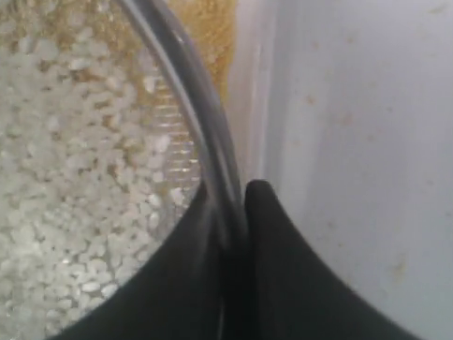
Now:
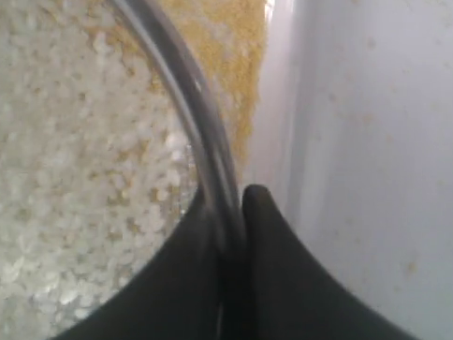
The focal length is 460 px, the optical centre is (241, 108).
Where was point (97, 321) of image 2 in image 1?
on the gripper
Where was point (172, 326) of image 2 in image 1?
on the gripper
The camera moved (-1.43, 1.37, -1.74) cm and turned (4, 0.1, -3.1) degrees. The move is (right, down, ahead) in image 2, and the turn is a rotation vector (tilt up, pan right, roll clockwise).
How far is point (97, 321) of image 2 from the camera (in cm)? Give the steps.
Match in image 1: it moves with the camera, so can't triangulate
Depth ≈ 6.9 cm
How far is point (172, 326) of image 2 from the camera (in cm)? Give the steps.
Match in image 1: it moves with the camera, so can't triangulate
Depth ≈ 6.5 cm
